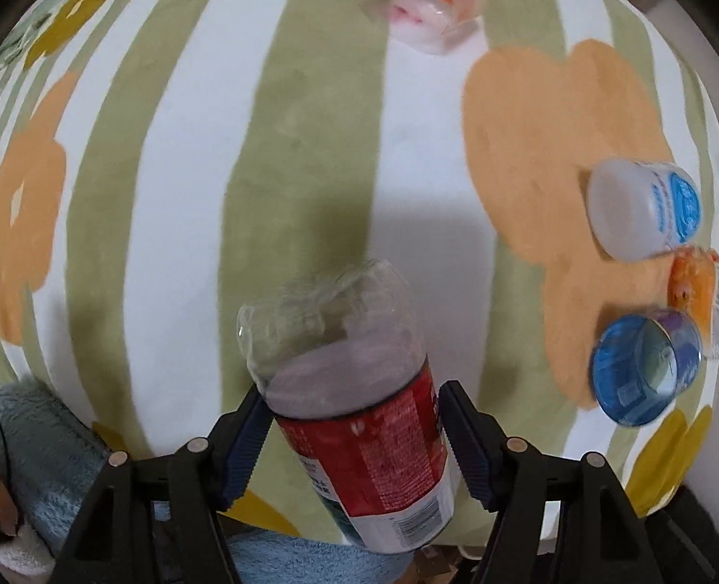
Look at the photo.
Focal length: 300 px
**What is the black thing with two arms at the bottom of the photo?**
A two-fingered gripper

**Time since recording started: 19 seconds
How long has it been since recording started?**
19 seconds

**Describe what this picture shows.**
A black two-fingered gripper is at a clear plastic container with a red label, above a striped cloth with flower shapes where a few other small containers lie.

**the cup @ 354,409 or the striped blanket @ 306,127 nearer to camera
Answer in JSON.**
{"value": "cup"}

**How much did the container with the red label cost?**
The photo doesn't show its price, so I can't tell.

